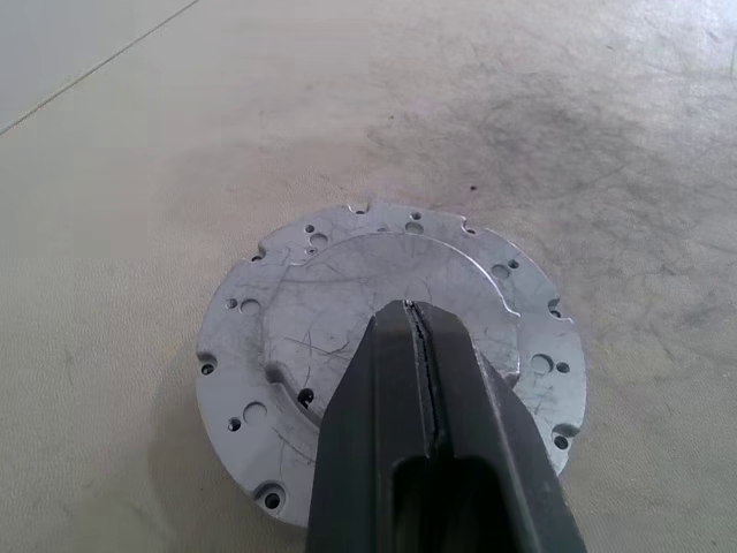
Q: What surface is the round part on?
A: A scuffed, light-coloured flat surface
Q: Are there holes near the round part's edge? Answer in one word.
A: Yes
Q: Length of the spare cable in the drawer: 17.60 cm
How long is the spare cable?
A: 17.60 cm
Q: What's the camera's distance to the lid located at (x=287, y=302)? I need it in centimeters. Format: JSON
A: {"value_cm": 10.8}
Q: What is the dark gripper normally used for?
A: Grasping and holding objects
